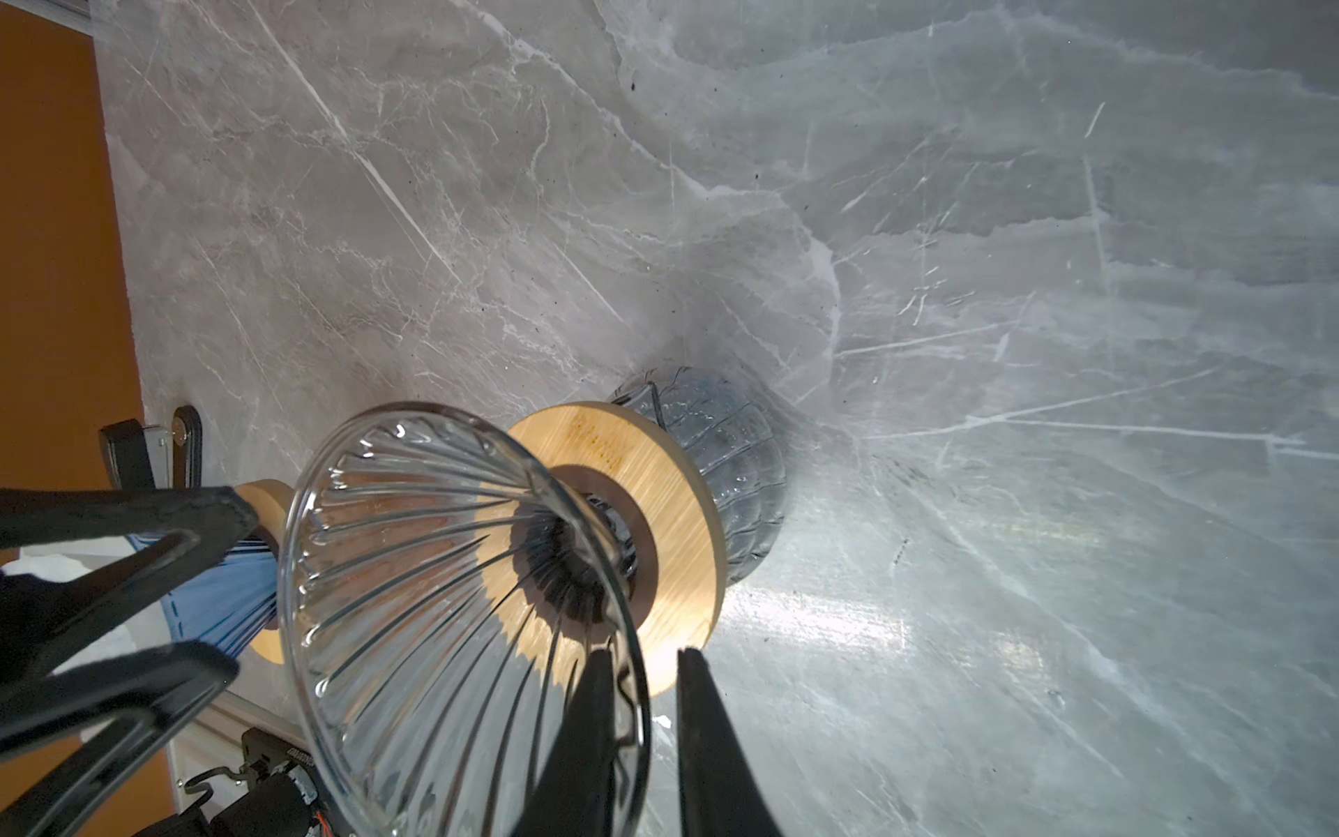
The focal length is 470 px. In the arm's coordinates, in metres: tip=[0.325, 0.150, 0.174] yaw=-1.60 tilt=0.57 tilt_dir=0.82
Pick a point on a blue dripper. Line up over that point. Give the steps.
Blue dripper: at (210, 593)
Where the gripper would land: (725, 566)
Offset right in the image ≈ -0.244 m
Offset up in the image ≈ -0.047 m
Image right, in the arm's axes = (cos(yaw), sin(yaw)) = (cos(-1.60), sin(-1.60)) = (-0.029, -1.000)
Image up, in the arm's axes = (-sin(yaw), cos(yaw)) = (1.000, -0.029)
Move = offset right · image right + offset up · image up = -0.244 · (-0.029, -1.000) + (-0.047) · (1.000, -0.029) = (-0.040, 0.245) m
New position = tip + move = (0.325, 0.150) + (-0.040, 0.245) = (0.285, 0.395) m
Distance to move = √((-0.040)² + 0.245²) = 0.248 m
Already lined up (within 0.02 m)? 0.248 ≥ 0.02, so no
